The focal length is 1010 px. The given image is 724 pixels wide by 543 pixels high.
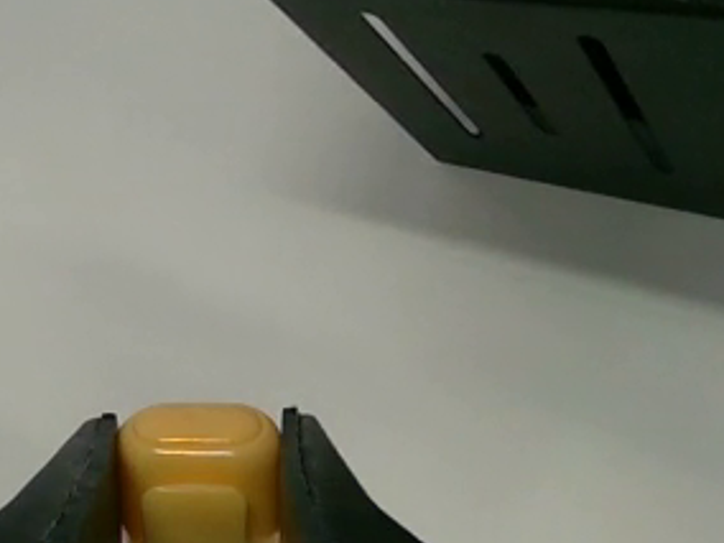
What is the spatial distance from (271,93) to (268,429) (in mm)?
312

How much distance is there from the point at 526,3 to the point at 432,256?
14.6 centimetres

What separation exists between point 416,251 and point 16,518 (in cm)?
27.8

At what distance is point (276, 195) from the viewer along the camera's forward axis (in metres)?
0.411

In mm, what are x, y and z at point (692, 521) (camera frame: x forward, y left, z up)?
(299, -94, -72)

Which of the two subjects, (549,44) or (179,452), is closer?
(179,452)

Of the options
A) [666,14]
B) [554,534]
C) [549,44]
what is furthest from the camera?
[554,534]

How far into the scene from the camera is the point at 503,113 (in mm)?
304

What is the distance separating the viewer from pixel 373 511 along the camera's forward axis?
4.21 inches

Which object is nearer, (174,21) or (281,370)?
(281,370)

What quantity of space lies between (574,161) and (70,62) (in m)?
0.290

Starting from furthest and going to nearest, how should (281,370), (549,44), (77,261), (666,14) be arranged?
(77,261) > (281,370) > (549,44) > (666,14)

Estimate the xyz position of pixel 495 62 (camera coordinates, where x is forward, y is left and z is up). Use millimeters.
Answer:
(272, -34, 54)

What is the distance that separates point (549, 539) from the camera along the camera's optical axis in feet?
1.036

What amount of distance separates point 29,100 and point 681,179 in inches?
13.45

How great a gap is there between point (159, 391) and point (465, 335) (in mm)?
134

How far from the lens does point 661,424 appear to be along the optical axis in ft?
1.024

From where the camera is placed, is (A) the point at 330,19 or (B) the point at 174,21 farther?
(B) the point at 174,21

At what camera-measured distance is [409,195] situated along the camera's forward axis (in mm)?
380

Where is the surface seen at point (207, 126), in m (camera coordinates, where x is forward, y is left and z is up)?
(0.443, 0.068, 0.064)

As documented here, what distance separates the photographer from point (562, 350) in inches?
13.15

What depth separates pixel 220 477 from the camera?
13.1 cm

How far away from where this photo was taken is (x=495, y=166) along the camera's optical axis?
35.7cm
